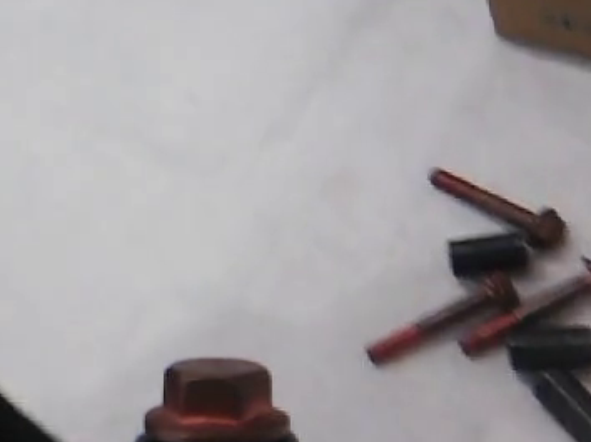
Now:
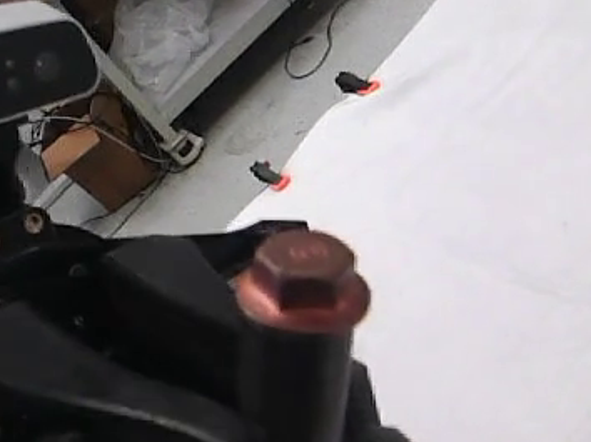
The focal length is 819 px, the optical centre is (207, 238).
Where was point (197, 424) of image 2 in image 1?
moved
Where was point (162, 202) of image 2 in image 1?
out of view
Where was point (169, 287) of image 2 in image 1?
moved
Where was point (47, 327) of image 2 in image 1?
moved
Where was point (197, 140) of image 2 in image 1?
out of view
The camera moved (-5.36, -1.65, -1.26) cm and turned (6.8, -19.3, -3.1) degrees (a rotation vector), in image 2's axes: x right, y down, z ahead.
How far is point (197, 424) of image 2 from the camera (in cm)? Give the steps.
Same point in image 1: it moved, so can't triangulate
Depth ~ 13.6 cm
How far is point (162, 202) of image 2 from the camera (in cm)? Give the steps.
Same point in image 1: out of view, so can't triangulate
Depth ~ 262.8 cm
